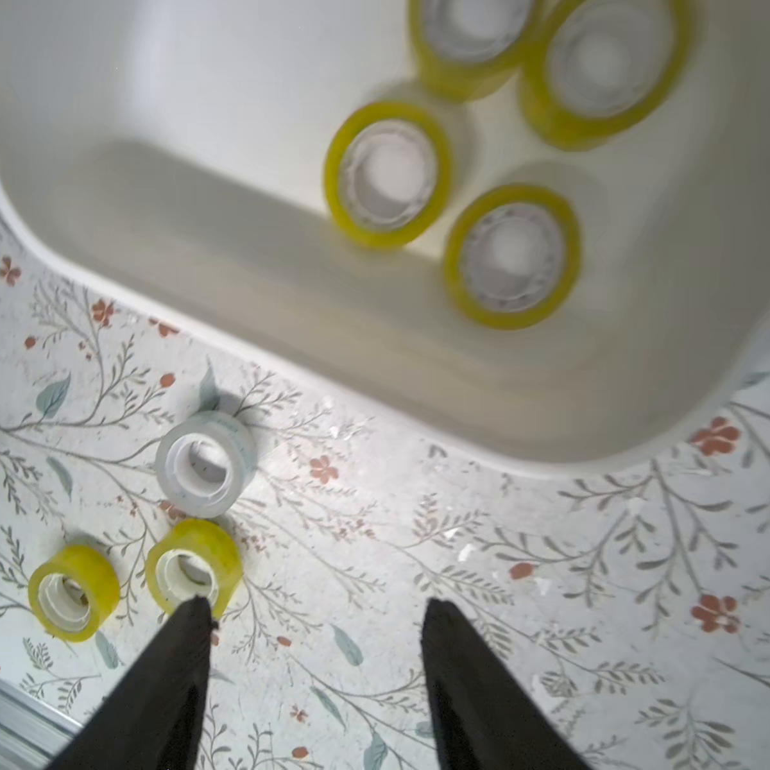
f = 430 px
closest to cam between the yellow-tinted tape roll at pixel <72, 586> and the yellow roll at pixel <389, 126>? The nearer one is the yellow roll.
gripper aperture needed for the yellow roll at pixel <389, 126> (centimeters)? A rough figure will do. Around 5 centimetres, I'd say.
How wide is the yellow-tinted tape roll at pixel <72, 586> where the fingers would close on it (centimeters)? A rough figure will do. About 5 centimetres.
